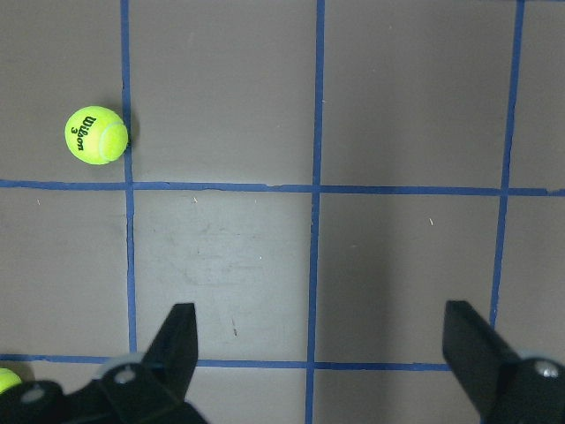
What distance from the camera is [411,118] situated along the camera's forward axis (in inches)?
20.24

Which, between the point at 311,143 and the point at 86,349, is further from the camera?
the point at 86,349

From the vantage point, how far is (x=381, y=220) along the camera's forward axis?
531 millimetres

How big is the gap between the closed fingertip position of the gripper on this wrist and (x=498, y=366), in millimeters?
68

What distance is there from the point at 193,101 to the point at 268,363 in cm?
35.6

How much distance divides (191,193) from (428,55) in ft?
1.12

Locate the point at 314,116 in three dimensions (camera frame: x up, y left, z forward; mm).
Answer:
(117, -31, 514)

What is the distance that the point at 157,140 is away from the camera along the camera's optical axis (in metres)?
0.52

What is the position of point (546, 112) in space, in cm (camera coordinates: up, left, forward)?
(12.2, -32.0, 51.3)

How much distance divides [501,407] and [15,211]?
60.1 centimetres

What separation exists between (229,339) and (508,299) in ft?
1.22

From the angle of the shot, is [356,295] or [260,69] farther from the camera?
[356,295]

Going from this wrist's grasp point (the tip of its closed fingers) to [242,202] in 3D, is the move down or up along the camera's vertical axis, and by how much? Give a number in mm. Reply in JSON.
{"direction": "up", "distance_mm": 48}

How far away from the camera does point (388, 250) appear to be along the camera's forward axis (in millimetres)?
536

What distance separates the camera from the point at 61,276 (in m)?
0.54

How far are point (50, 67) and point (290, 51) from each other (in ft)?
0.97

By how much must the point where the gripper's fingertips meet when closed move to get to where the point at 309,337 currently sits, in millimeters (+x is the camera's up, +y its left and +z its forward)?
(-132, -15, 392)

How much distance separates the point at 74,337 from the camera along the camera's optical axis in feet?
1.81

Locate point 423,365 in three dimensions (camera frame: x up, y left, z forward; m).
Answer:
(-0.209, -0.179, 0.555)

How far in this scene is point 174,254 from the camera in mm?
538

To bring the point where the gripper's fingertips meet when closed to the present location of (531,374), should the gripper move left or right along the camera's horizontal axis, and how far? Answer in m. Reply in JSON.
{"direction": "right", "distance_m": 0.046}

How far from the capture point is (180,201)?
52.9 centimetres

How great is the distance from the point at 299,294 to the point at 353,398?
0.539ft

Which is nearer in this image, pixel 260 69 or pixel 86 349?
pixel 260 69

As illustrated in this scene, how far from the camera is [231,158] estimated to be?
1.711 ft
